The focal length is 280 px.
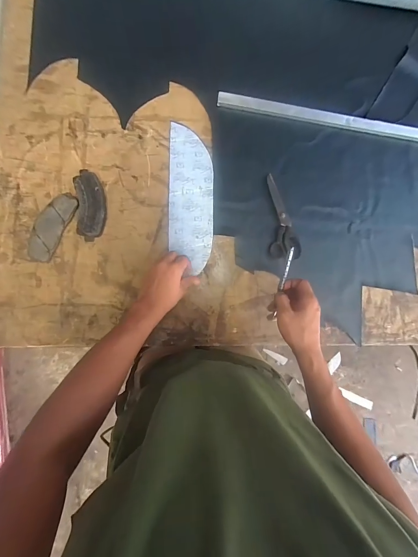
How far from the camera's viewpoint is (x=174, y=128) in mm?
614

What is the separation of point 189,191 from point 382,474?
1.878 feet

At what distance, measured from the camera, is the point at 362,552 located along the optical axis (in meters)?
0.17

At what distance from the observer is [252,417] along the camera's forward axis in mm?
309

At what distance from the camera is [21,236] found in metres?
0.55

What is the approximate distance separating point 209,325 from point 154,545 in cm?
42.2

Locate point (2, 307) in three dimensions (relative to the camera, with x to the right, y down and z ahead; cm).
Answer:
(-39.5, 5.6, 52.9)

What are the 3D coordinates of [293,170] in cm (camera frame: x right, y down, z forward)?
(19.3, -24.9, 63.4)

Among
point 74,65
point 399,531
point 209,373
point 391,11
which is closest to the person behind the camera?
point 399,531

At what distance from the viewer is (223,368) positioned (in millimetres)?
443

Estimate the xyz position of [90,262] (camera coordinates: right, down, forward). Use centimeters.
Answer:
(-24.2, -3.2, 56.6)

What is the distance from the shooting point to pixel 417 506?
1.53 meters

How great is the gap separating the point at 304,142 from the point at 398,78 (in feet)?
1.09

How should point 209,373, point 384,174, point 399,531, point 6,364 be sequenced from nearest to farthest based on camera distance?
point 399,531 < point 209,373 < point 384,174 < point 6,364

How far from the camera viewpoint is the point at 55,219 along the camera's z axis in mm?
547

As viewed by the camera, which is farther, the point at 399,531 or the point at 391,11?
the point at 391,11

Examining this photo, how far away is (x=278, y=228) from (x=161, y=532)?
54.9 cm

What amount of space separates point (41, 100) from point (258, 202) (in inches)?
20.04

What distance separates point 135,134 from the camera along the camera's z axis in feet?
1.98

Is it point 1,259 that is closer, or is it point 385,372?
point 1,259

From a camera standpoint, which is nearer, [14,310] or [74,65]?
[14,310]

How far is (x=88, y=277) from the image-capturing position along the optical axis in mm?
562

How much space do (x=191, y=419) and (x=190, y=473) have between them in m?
0.07
